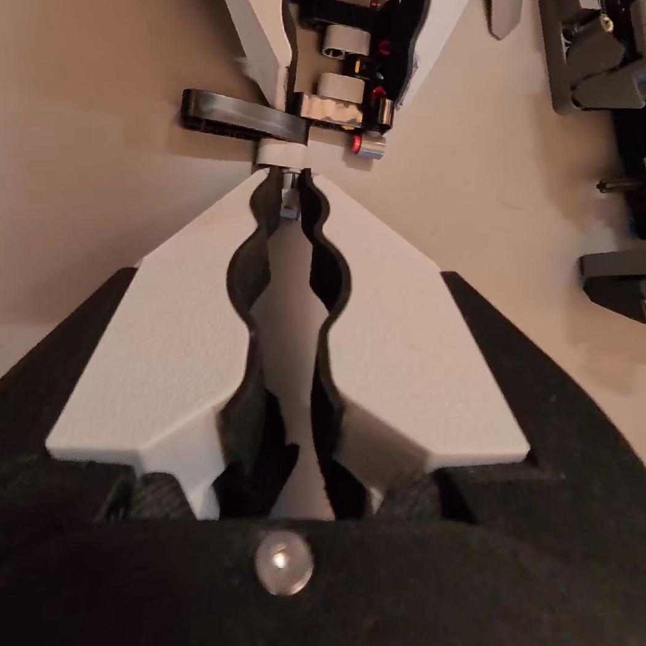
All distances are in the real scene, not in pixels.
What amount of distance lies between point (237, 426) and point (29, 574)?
2.9 cm

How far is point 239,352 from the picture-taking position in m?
0.08

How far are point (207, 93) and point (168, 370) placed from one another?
0.288 feet

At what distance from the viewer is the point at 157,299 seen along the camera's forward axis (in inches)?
3.37

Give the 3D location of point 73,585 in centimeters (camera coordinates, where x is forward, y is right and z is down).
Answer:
(5.2, -2.4, 2.4)

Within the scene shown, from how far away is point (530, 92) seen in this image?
0.17 metres

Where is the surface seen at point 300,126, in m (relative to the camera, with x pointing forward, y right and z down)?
(0.141, -0.007, -0.061)

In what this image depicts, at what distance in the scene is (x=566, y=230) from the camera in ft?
0.59

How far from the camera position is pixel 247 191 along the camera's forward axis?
0.11 metres

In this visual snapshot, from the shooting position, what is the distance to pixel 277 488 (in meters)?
0.16

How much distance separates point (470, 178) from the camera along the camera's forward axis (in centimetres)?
16.8

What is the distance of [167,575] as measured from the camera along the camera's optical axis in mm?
54

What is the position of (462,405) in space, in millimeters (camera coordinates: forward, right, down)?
(75, 19, 10)

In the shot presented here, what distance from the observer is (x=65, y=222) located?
0.13 m
